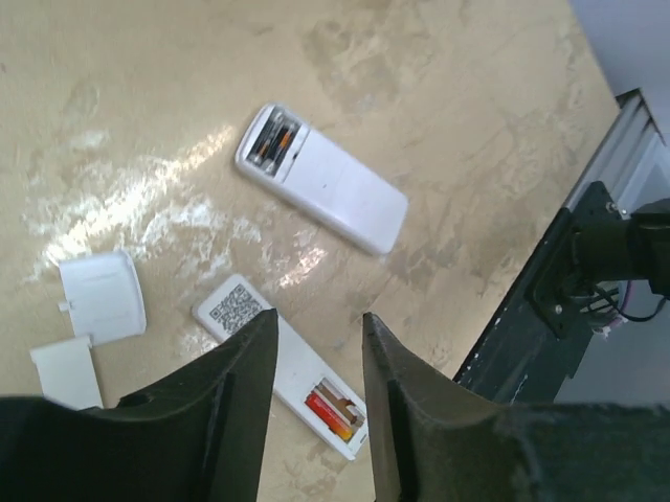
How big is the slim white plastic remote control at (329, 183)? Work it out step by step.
Actual span ≈ 13.1 cm
Edges: (248, 130), (399, 230)
Apparent span = √((399 - 248)² + (230 - 130)²) = 181 px
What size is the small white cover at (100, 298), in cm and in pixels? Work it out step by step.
Actual span ≈ 4.8 cm
Edges: (92, 255), (109, 341)
Apparent span = √((109 - 92)² + (341 - 255)²) = 88 px
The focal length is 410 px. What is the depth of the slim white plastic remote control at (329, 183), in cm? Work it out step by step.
Depth = focal length · actual span / apparent span = 410 · 13.1 / 181 = 29.7 cm
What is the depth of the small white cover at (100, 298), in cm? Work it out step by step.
Depth = focal length · actual span / apparent span = 410 · 4.8 / 88 = 22.4 cm
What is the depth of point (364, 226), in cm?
29.8
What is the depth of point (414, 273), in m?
0.341
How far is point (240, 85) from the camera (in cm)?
27.8
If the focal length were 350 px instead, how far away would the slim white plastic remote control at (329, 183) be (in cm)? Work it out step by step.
Depth = focal length · actual span / apparent span = 350 · 13.1 / 181 = 25.3 cm
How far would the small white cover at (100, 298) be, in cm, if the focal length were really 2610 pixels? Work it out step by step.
Depth = focal length · actual span / apparent span = 2610 · 4.8 / 88 = 142.4 cm
